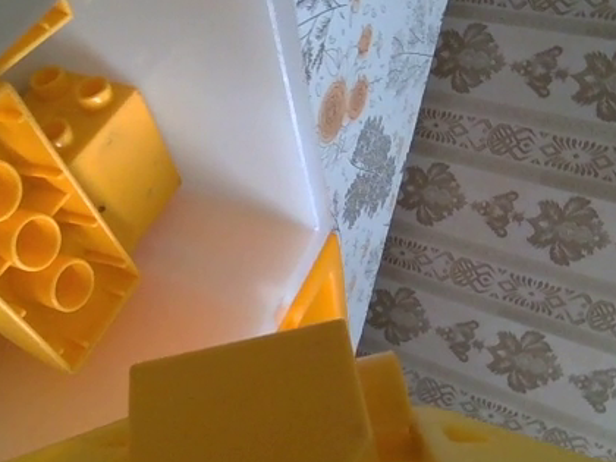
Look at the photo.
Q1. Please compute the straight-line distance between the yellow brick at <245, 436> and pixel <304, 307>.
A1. 9.9 centimetres

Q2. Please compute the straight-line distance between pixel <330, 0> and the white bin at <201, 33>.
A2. 21.0 centimetres

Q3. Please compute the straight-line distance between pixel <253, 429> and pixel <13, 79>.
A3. 11.3 centimetres

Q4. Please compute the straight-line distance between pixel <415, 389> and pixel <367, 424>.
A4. 59.8 centimetres

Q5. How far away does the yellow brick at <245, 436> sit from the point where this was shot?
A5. 7.1 centimetres

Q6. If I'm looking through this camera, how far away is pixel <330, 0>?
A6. 30.9 centimetres

